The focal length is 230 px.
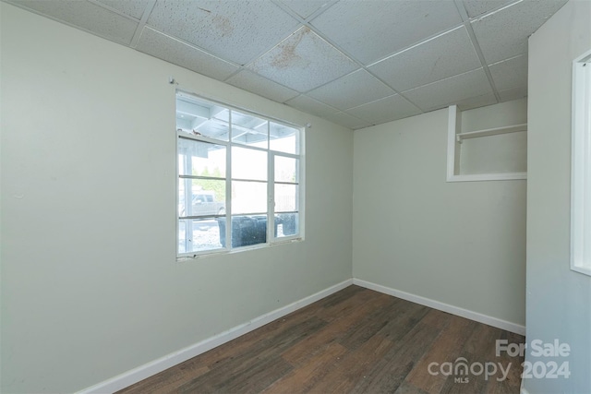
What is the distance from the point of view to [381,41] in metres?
1.76

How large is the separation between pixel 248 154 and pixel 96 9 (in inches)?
61.9

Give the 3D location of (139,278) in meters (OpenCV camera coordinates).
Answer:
(-1.26, 0.66, 1.89)

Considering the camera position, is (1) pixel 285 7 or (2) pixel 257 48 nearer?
(1) pixel 285 7

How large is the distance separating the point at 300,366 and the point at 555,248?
208 centimetres

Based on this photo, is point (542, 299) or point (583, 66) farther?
point (542, 299)

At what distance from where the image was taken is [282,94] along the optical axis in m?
2.66

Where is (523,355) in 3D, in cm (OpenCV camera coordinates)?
(215, 150, 220)

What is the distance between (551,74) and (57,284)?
11.8 ft

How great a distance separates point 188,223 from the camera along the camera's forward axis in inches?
86.8

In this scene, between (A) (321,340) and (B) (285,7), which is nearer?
(B) (285,7)

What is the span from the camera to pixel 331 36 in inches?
67.0

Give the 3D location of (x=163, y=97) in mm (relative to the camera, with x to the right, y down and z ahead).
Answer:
(-1137, -862, 2012)

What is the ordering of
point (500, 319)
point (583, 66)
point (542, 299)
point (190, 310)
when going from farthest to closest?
point (500, 319)
point (190, 310)
point (542, 299)
point (583, 66)

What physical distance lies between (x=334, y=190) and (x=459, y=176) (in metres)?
1.63

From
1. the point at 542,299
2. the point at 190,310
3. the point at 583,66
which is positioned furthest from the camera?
the point at 190,310

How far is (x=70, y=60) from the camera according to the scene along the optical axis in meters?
1.60

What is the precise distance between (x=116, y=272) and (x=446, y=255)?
3588 millimetres

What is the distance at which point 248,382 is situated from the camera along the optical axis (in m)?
1.86

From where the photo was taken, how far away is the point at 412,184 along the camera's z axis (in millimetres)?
3342

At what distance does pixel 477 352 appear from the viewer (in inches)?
87.7

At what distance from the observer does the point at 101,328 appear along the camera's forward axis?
1.73 meters

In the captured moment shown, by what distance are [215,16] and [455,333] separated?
3644mm
